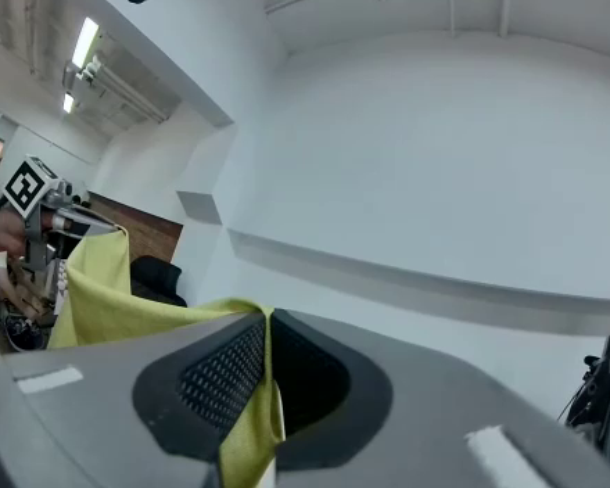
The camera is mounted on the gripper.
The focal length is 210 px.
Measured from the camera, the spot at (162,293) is 104.6 centimetres away.
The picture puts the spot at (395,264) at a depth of 79.5 centimetres.
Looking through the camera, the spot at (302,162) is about 107.2 centimetres away.
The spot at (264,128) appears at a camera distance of 126.7 centimetres.
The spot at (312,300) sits 105.1 centimetres from the camera.
